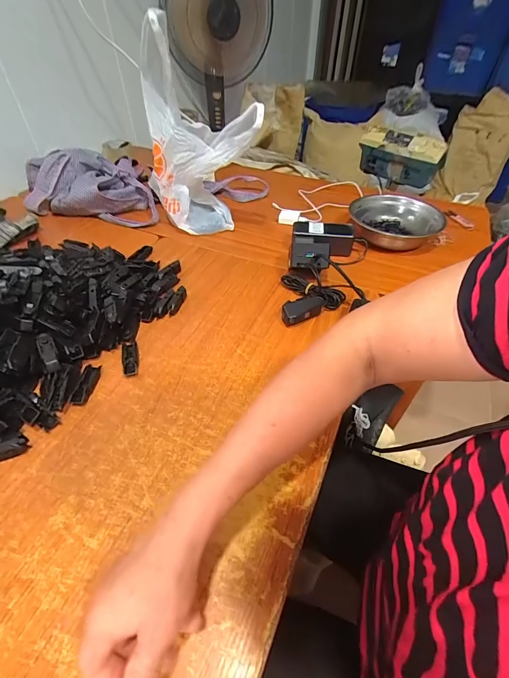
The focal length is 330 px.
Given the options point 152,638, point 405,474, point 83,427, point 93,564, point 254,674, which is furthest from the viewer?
point 405,474

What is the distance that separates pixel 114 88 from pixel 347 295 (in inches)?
40.91

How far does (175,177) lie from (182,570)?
71.6 centimetres

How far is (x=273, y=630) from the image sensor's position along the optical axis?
0.953ft

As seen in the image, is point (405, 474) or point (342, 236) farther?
point (342, 236)

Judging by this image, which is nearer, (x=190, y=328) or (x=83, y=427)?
(x=83, y=427)

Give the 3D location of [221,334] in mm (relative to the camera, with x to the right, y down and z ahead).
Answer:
(-55, -8, 540)

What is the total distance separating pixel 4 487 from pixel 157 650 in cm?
26.8

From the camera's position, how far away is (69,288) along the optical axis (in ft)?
1.703

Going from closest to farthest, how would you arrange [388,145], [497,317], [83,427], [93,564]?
[497,317]
[93,564]
[83,427]
[388,145]

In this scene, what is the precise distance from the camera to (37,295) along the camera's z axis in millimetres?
488

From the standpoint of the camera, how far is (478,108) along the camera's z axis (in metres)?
1.855

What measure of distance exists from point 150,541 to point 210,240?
625 millimetres

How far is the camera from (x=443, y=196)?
202.6 cm

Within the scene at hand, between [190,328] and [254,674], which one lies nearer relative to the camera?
[254,674]

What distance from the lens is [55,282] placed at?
51.9 cm

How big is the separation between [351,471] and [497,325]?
0.380 meters

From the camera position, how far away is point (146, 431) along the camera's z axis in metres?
0.420

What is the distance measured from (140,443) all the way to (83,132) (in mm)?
1160

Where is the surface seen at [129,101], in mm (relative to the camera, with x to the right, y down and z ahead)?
(-414, -791, 1080)

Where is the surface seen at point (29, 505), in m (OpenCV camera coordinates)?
(-0.249, 0.185, 0.359)

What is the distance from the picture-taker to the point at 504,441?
20.7 centimetres

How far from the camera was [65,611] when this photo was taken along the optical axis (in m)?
0.299
